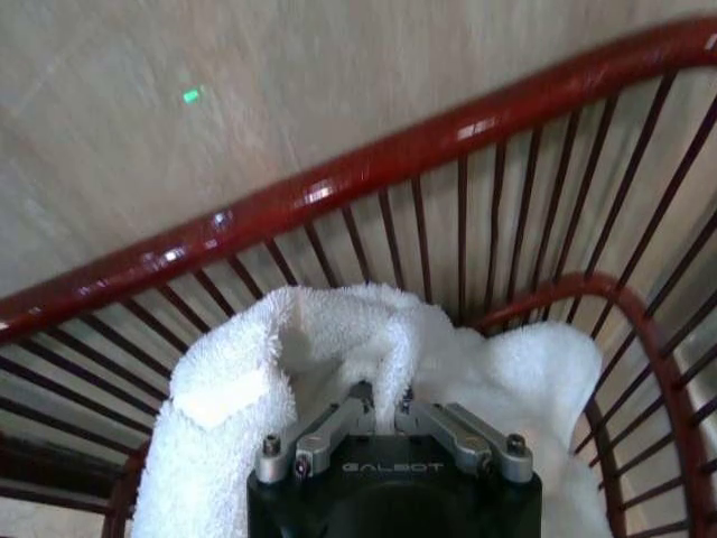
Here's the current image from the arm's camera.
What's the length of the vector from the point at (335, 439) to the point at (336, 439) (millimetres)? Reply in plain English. The vector from the point at (335, 439) to the point at (336, 439) has a length of 1 mm.
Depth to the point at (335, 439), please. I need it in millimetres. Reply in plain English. From the viewpoint of this photo, the point at (335, 439) is 127 mm away.
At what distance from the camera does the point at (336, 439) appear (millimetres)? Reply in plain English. The point at (336, 439) lies at roughly 128 mm from the camera.
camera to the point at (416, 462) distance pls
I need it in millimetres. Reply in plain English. The camera sees the point at (416, 462) at a depth of 123 mm.
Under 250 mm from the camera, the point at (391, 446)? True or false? true
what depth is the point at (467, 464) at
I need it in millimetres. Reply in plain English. The point at (467, 464) lies at roughly 118 mm from the camera.
